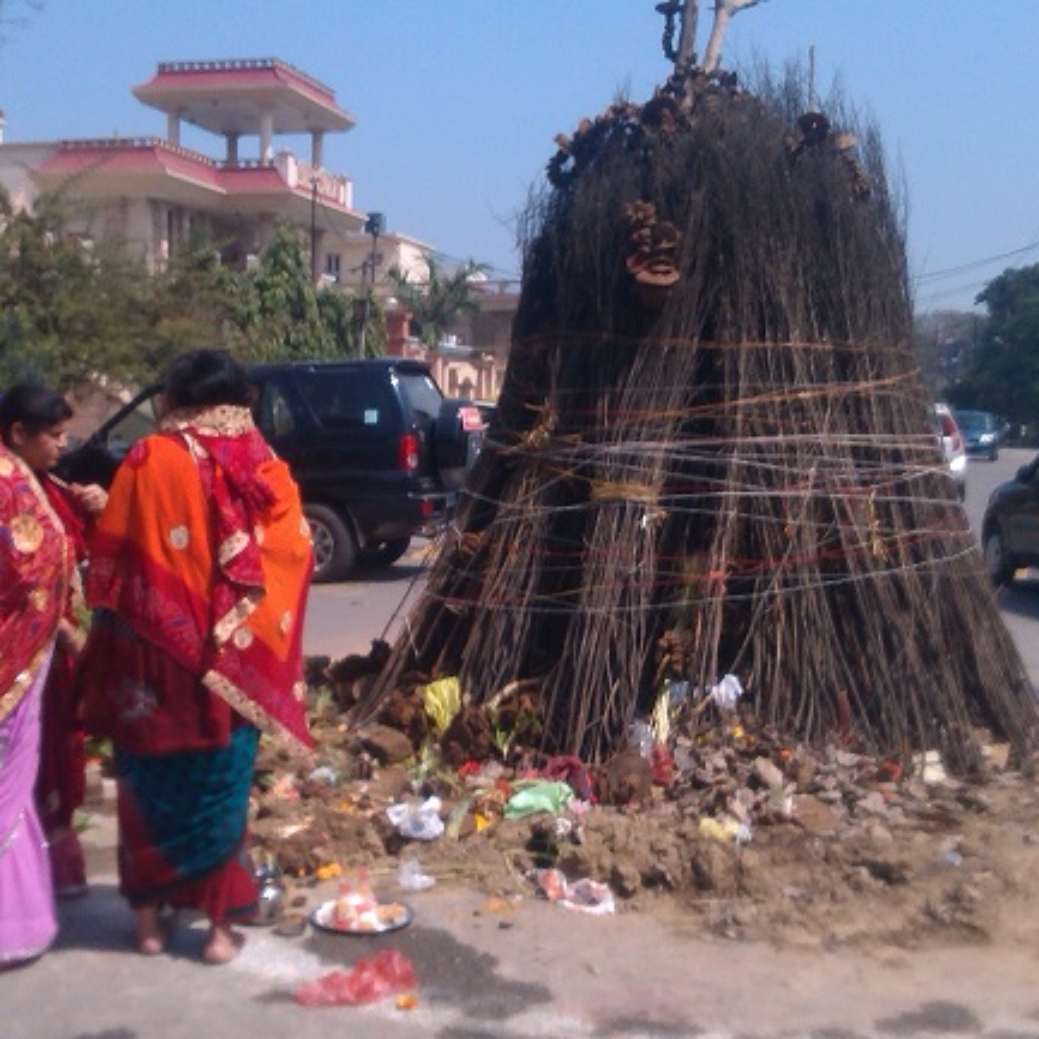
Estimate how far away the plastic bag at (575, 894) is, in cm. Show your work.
Edges: (534, 879), (616, 901)
Real size ≈ 28.6 cm
Apparent size = √((616 - 534)² + (901 - 879)²) = 85 px
Focal length ≈ 1490 px
Depth = focal length · real size / apparent size = 1490 · 28.6 / 85 = 501.3 cm
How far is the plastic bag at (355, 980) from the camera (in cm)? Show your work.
Edges: (294, 1000), (414, 967)
Real size ≈ 36.2 cm
Apparent size = √((414 - 294)² + (1000 - 967)²) = 124 px
Depth = focal length · real size / apparent size = 1490 · 36.2 / 124 = 435.0 cm
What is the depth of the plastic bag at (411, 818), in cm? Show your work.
Edges: (386, 817), (442, 818)
Real size ≈ 20.8 cm
Apparent size = √((442 - 386)² + (818 - 817)²) = 56 px
Depth = focal length · real size / apparent size = 1490 · 20.8 / 56 = 553.4 cm
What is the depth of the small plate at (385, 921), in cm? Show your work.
Edges: (308, 916), (412, 920)
Real size ≈ 33.3 cm
Apparent size = √((412 - 308)² + (920 - 916)²) = 104 px
Depth = focal length · real size / apparent size = 1490 · 33.3 / 104 = 477.1 cm
